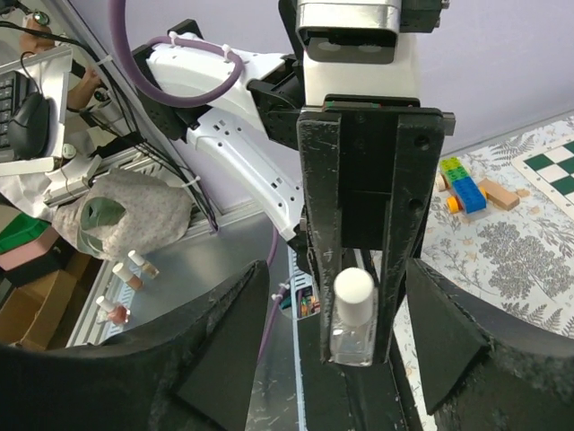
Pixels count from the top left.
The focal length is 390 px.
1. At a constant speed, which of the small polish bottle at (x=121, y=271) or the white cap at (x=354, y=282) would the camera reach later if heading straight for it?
the small polish bottle
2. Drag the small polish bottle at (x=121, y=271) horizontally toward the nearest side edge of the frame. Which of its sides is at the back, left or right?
right
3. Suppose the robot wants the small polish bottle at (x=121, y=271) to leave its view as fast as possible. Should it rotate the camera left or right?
right
